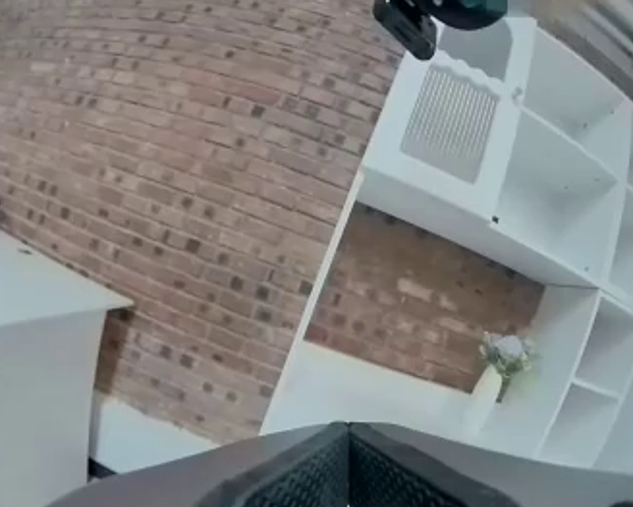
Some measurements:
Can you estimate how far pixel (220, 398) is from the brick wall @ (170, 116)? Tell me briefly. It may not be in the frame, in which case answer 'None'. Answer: About 93.1 centimetres, straight-line.
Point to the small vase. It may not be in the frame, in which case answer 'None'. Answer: (487, 394)
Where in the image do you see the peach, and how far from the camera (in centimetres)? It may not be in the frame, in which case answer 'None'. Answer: None
